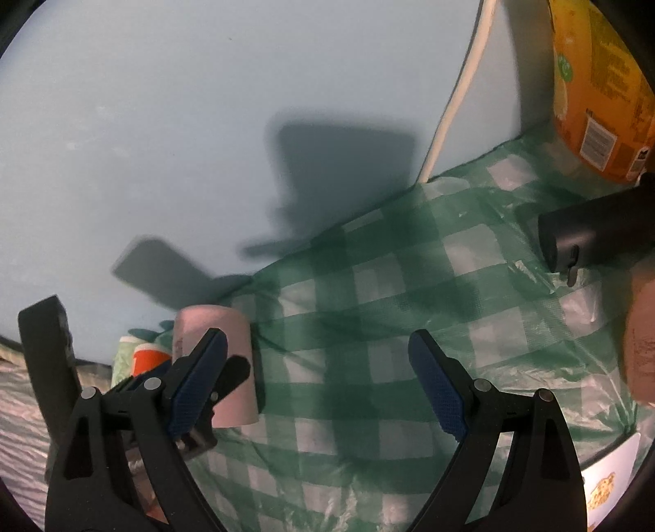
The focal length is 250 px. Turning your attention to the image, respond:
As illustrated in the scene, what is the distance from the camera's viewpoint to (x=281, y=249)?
23.7cm

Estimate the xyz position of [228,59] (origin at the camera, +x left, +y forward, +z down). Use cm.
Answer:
(4.3, 8.5, -9.9)

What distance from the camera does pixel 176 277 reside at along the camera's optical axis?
240mm

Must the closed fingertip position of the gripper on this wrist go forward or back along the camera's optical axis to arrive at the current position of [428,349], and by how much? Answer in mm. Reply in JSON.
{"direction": "back", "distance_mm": 39}

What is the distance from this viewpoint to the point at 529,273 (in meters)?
0.113

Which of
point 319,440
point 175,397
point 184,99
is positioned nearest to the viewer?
point 175,397

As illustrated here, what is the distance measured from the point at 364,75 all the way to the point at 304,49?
0.120 feet

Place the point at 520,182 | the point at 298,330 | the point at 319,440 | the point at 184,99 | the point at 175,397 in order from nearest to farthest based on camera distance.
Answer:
the point at 175,397, the point at 184,99, the point at 520,182, the point at 319,440, the point at 298,330

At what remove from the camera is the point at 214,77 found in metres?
0.091

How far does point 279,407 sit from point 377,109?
0.228 m

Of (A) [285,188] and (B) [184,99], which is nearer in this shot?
(B) [184,99]

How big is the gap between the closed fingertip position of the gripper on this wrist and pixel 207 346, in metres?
0.058

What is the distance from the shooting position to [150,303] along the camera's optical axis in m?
0.278

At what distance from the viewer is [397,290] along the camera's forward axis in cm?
16.2

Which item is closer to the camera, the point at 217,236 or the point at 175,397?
the point at 175,397

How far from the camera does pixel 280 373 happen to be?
193 mm

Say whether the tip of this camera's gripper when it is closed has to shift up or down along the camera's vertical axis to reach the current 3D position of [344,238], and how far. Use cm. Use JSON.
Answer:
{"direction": "up", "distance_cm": 5.8}

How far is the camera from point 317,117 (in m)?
0.127

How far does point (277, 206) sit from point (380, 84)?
0.115m

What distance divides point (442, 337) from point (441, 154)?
0.131 metres

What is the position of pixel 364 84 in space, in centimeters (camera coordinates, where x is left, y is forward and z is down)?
(-2.6, 11.2, -10.1)

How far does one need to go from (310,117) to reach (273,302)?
15.3 centimetres

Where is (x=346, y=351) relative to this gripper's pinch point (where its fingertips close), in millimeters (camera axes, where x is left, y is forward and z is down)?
(-19, 39, 23)

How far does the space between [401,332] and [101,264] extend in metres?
0.278

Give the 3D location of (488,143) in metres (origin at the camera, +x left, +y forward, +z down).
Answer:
(-0.136, 0.150, -0.098)

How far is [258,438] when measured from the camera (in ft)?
0.603

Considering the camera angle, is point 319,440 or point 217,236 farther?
point 217,236
